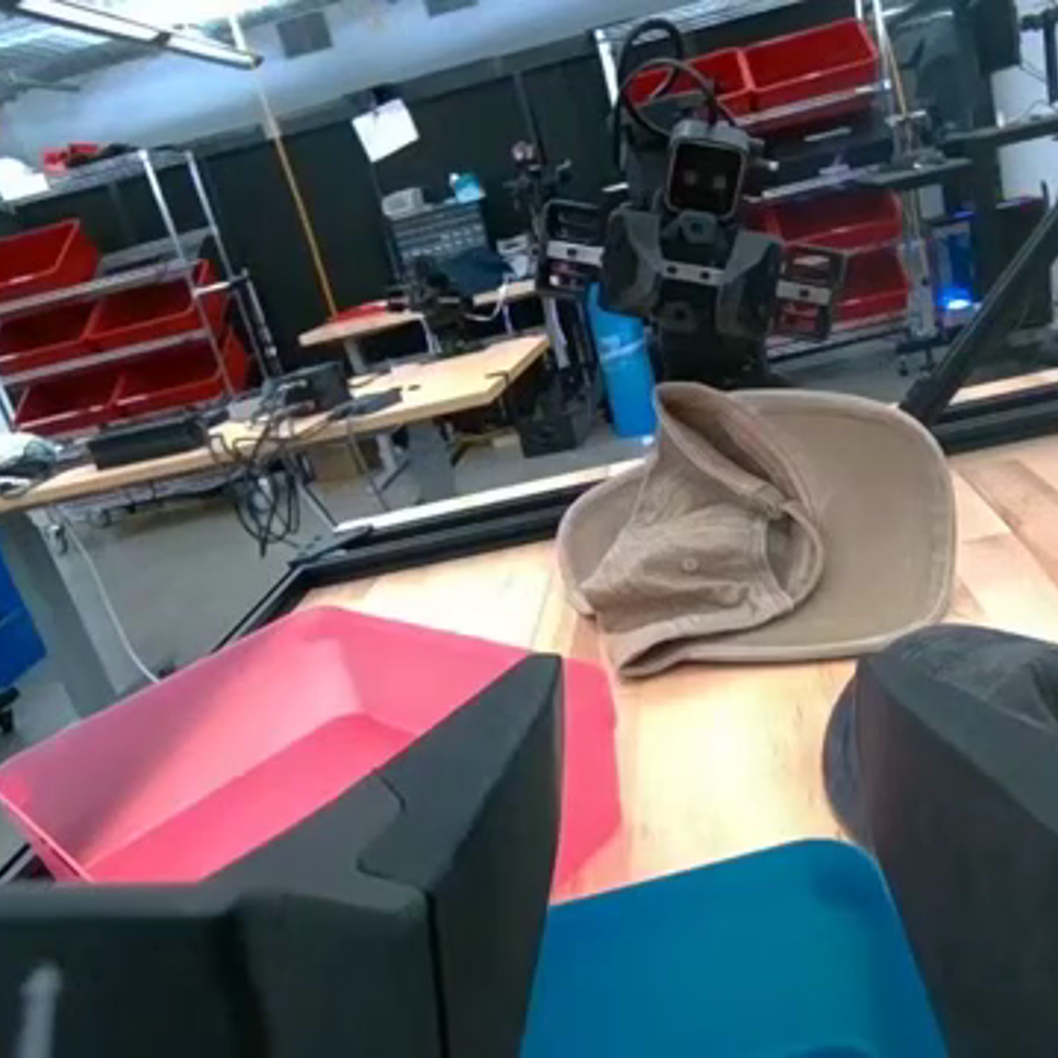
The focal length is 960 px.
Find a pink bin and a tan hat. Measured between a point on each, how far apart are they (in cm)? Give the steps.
Pink bin: at (180, 777), depth ≈ 50.6 cm
Tan hat: at (759, 548), depth ≈ 53.7 cm
Gap across the image ≈ 33.6 cm
Depth gap = 53.7 - 50.6 = 3.1 cm
Straight-line distance = √(gap across the image² + depth gap²) = √(33.6² + 3.1²) = 33.7 cm
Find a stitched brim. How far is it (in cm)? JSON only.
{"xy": [865, 451], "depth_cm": 53.3}
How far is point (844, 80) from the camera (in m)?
3.52
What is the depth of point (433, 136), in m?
4.12
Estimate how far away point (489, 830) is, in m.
0.07
